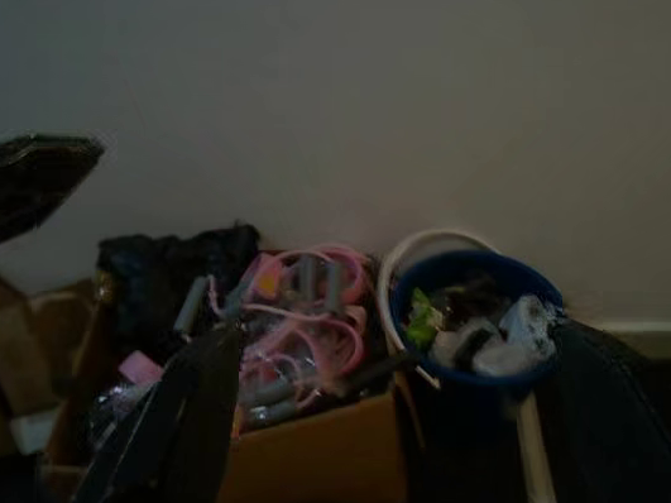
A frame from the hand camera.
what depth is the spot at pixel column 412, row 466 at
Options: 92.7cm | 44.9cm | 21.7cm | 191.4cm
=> 92.7cm
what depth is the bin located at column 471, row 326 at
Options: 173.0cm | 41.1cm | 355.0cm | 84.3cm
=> 84.3cm
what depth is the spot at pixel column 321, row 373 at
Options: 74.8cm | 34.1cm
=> 74.8cm
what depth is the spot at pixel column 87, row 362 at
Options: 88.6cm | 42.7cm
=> 88.6cm
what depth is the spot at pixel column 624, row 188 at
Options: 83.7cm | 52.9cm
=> 83.7cm
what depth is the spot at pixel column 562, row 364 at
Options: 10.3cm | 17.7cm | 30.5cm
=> 10.3cm
